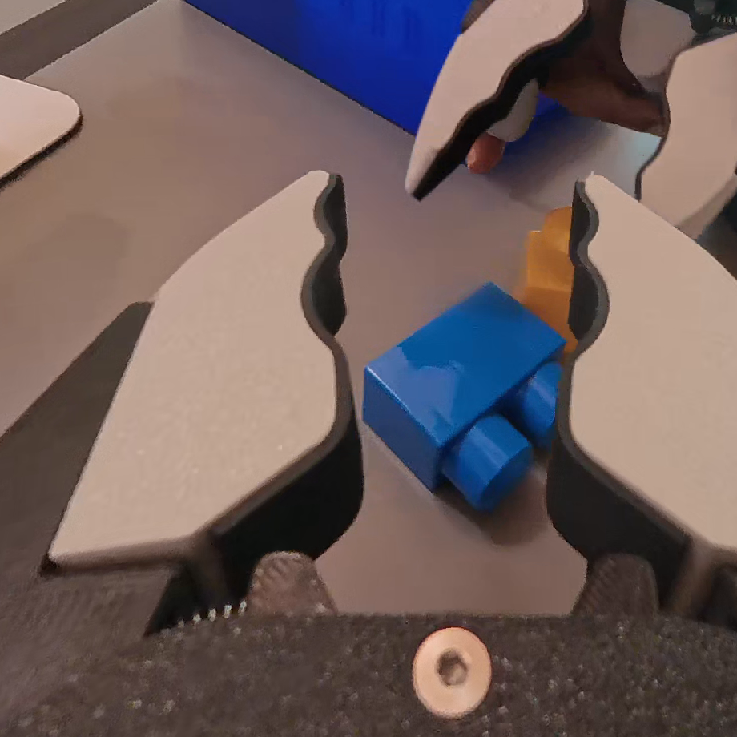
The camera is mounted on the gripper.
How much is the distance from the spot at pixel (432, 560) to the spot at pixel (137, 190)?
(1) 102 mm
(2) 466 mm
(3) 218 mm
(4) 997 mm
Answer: 3
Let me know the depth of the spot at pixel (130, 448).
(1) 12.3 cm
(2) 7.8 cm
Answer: 2
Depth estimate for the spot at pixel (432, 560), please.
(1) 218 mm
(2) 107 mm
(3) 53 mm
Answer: 1
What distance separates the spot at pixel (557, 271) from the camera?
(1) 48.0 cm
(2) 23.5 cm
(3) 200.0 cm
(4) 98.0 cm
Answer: 2
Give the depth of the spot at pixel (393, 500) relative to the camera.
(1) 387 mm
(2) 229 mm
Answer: 2
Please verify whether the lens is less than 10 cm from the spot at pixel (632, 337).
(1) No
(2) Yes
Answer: 2
